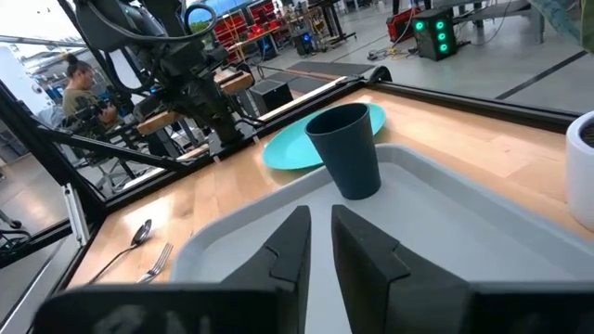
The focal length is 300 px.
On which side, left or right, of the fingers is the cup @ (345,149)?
right
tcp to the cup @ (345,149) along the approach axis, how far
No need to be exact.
0.24 m
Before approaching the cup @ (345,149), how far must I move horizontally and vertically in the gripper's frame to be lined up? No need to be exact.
right by 0.05 m, down by 0.05 m
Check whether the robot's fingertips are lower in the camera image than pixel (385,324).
no
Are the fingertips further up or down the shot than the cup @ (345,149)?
down
